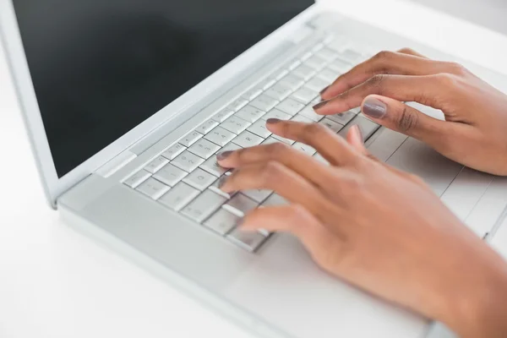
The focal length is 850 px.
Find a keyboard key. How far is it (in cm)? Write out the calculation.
Pixel: (204, 205)
Endpoints: (186, 215), (221, 196)
Size in pixels = √((221 − 186)² + (215 − 196)²) = 40 px
True size ≈ 2.5 cm
Depth = focal length × true size ÷ size in pixels = 850 × 2.5 ÷ 40 = 53.1 cm
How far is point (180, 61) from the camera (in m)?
0.582
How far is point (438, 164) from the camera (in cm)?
58.1
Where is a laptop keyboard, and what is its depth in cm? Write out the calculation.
Pixel: (248, 128)
Endpoints: (166, 207), (359, 52)
Size in pixels = √((359 − 166)² + (207 − 52)²) = 248 px
True size ≈ 16.7 cm
Depth = focal length × true size ÷ size in pixels = 850 × 16.7 ÷ 248 = 57.2 cm
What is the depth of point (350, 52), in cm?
68.1
